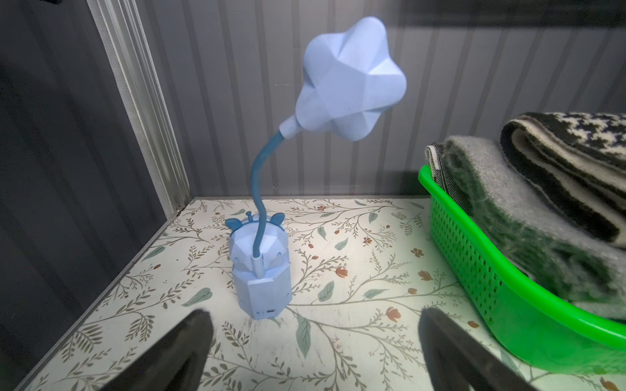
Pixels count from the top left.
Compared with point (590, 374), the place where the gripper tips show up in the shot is higher.
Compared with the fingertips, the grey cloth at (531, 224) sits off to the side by 7.2 inches to the right.
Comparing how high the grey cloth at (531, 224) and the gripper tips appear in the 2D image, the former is higher.
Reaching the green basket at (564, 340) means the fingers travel 7.1 inches to the right, 2.8 inches down and 1.3 inches forward.
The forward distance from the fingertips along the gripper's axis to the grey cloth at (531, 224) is 3.6 inches.
